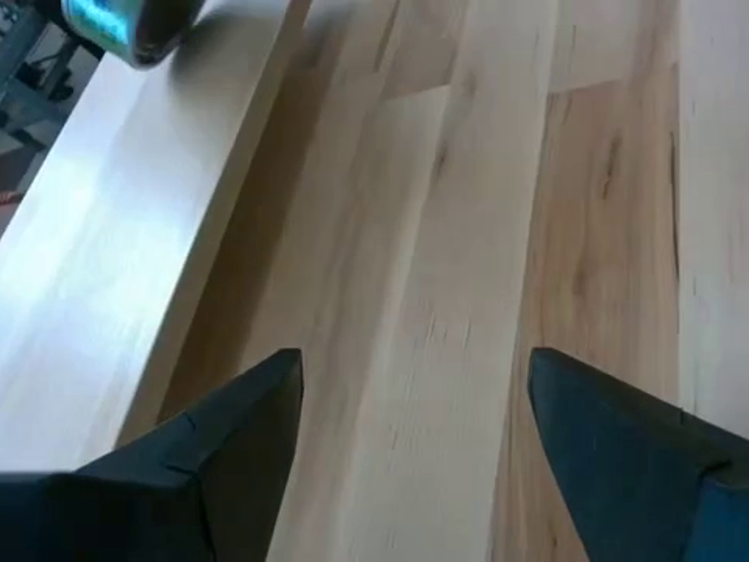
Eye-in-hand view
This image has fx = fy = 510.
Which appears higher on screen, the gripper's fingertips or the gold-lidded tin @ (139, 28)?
The gold-lidded tin @ (139, 28) is higher in the picture.
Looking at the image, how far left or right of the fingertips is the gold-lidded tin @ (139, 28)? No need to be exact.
Around 12 cm to the left.
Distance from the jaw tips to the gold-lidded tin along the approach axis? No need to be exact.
It's 16 cm.
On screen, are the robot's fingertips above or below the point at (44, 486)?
In the image, the robot's fingertips are above the point at (44, 486).
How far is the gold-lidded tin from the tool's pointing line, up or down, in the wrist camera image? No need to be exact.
I'd say 9 cm up.
